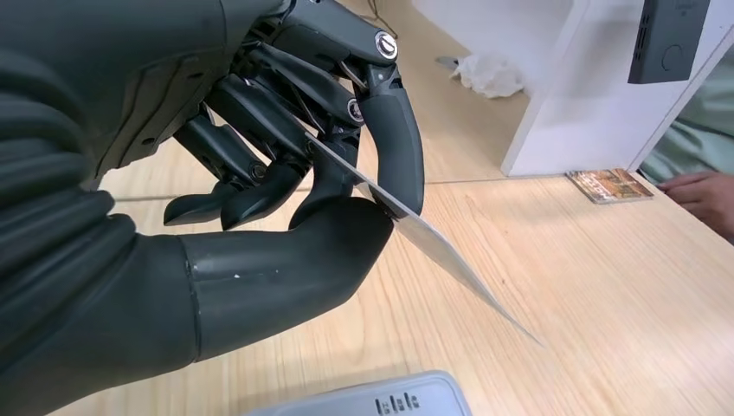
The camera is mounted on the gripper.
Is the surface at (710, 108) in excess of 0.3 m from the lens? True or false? true
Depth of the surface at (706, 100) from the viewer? 55.8 cm
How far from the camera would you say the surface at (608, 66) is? 36.2 cm
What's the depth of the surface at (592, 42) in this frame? 34.1 cm
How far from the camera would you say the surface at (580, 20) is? 32.5 cm
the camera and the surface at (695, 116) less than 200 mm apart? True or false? false
